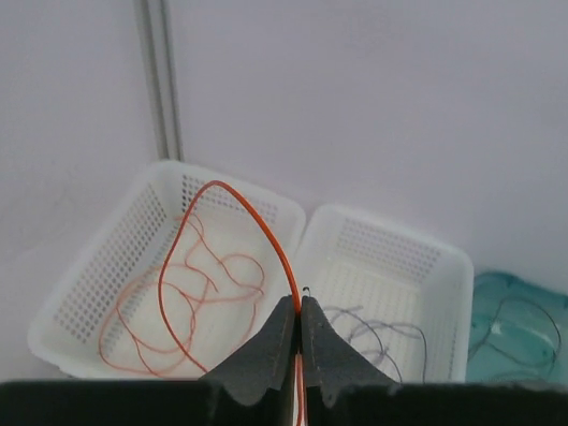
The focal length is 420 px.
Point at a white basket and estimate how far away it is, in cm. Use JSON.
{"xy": [409, 281], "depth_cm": 73.3}
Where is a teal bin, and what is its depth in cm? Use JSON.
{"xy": [533, 334], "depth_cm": 72.6}
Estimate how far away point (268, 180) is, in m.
0.689
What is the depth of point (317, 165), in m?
0.631
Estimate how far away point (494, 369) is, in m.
0.684
